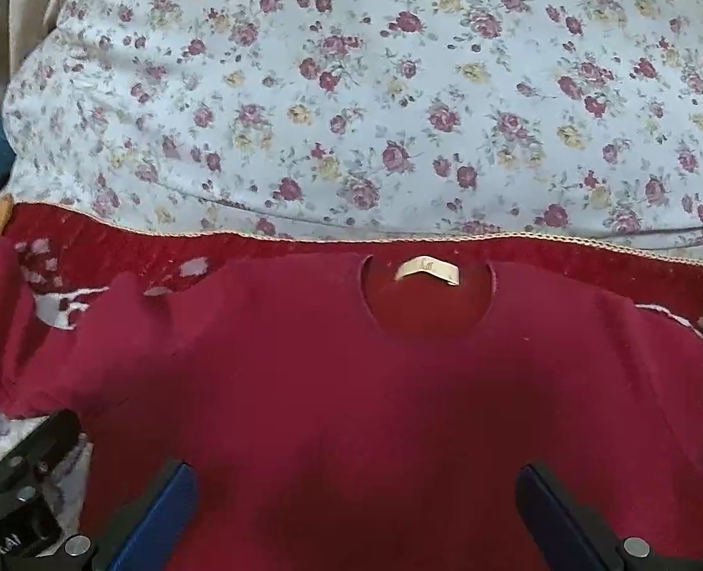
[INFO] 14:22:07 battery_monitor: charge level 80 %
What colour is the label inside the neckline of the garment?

Cream or pale beige.

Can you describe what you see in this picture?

A dark red top lies spread out between my gripper's fingers, in front of something covered in pale fabric with a pink and yellow floral print.

Does the point at (x=68, y=337) lie beyond 0.66 m of the camera? True or false?

False

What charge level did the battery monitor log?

80 %

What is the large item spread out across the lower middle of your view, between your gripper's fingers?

It is a dark red top laid out flat.

